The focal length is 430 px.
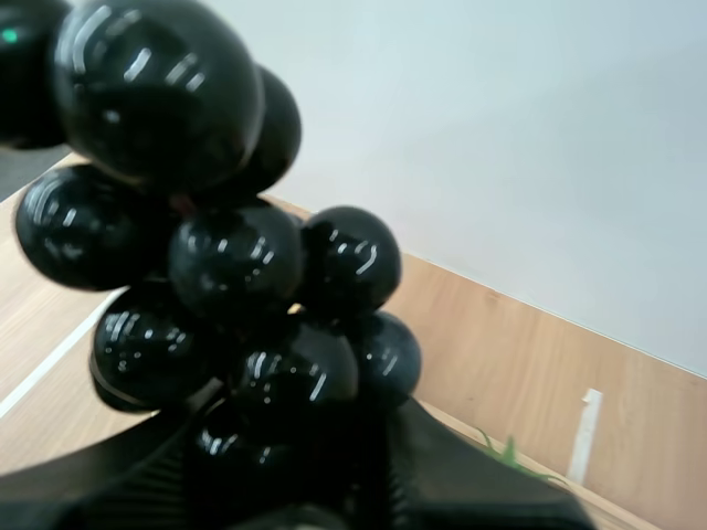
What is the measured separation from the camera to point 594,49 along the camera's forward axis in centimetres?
24.0

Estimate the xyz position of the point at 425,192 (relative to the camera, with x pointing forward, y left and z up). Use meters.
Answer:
(0.388, -0.063, 0.069)

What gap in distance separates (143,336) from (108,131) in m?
0.04

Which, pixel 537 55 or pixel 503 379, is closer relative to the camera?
pixel 537 55

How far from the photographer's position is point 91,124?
6.1 cm

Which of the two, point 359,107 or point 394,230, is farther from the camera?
point 394,230

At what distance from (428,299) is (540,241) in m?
0.12

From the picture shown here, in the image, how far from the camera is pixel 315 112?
15.03 inches

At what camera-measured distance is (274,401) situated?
0.252 feet

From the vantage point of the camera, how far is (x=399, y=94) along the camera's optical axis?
0.33 m

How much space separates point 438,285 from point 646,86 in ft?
0.81

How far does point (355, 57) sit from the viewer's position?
32.0cm

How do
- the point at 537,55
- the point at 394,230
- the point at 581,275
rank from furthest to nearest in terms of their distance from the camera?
the point at 394,230
the point at 581,275
the point at 537,55

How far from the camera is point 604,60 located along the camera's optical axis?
0.792ft

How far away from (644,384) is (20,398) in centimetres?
55.1

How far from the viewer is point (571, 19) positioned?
23.5cm

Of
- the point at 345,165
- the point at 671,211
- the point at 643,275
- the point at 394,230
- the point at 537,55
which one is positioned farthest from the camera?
the point at 394,230

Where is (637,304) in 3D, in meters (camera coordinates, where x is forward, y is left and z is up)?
(0.358, -0.238, -0.029)

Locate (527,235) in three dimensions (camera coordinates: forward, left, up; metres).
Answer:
(0.365, -0.146, 0.029)

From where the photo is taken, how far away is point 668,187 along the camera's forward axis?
0.905 feet

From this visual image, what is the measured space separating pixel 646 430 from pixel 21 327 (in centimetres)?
57.8

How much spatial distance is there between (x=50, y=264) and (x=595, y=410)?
1.341ft

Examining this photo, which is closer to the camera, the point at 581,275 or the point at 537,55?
the point at 537,55
